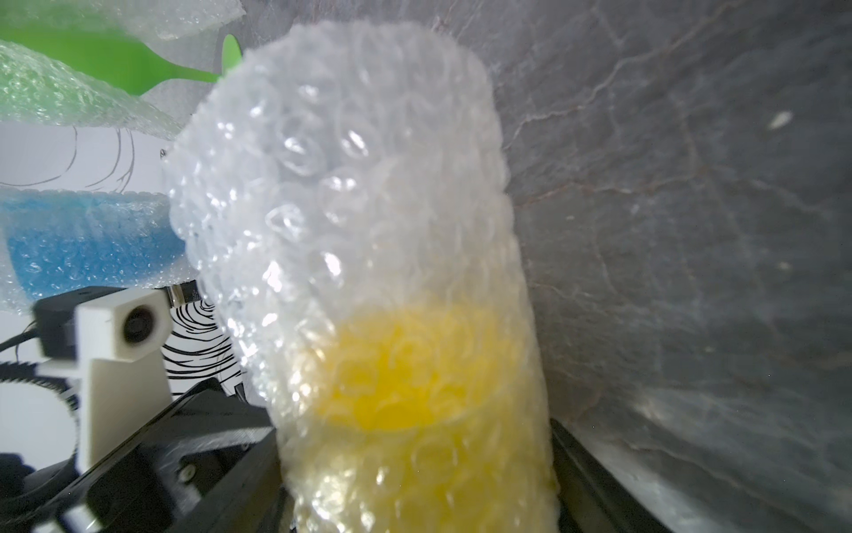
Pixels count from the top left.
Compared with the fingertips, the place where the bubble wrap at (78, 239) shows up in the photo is higher.
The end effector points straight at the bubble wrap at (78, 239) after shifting 10.3 inches to the left and 0.1 inches up.
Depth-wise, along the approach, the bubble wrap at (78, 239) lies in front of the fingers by 5.8 inches.
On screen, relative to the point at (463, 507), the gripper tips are higher.
